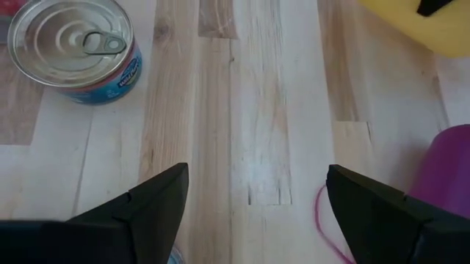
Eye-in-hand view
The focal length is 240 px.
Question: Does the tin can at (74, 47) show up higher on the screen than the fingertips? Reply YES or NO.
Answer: YES.

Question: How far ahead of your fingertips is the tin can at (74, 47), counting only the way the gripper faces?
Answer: The tin can at (74, 47): 96 millimetres.

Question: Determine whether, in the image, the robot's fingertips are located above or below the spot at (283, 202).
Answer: The robot's fingertips appear above the spot at (283, 202) in the image.

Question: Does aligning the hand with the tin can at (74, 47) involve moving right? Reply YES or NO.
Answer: NO

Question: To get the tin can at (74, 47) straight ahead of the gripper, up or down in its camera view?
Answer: Camera frame says up.

